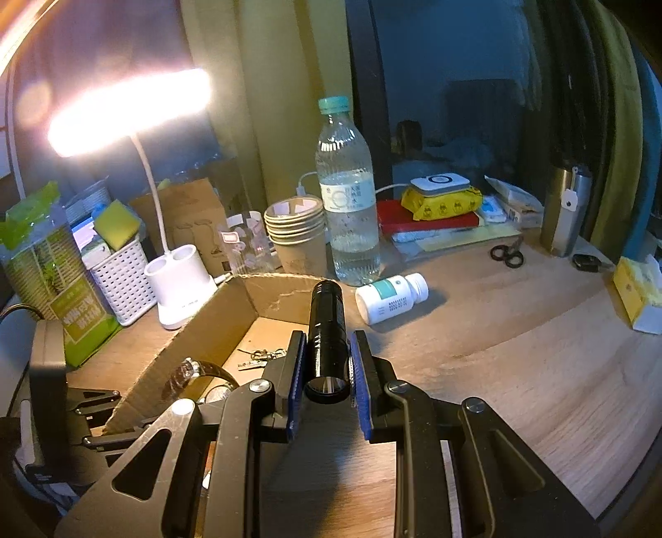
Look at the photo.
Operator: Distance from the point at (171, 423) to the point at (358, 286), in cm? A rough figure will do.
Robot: about 30 centimetres
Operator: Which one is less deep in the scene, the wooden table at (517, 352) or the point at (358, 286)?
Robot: the wooden table at (517, 352)
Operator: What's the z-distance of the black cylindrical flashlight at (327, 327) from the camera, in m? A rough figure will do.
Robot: about 0.12 metres
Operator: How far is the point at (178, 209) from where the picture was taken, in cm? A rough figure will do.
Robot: about 33 centimetres
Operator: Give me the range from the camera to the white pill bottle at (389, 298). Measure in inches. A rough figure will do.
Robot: about 10 inches
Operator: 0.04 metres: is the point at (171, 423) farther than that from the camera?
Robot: yes
